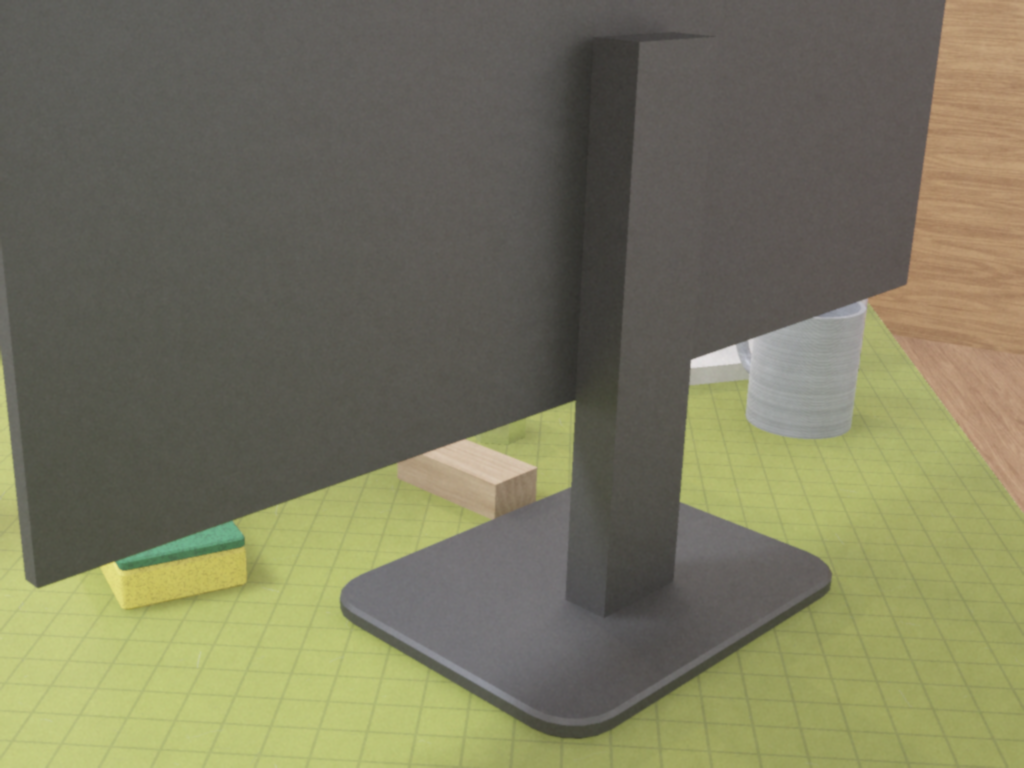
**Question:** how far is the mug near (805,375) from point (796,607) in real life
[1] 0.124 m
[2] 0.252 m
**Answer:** 2

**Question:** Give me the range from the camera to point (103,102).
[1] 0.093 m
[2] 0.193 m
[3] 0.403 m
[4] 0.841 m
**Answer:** 3

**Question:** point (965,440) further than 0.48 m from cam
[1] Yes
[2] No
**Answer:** 1

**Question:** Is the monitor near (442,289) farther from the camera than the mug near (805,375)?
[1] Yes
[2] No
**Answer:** 2

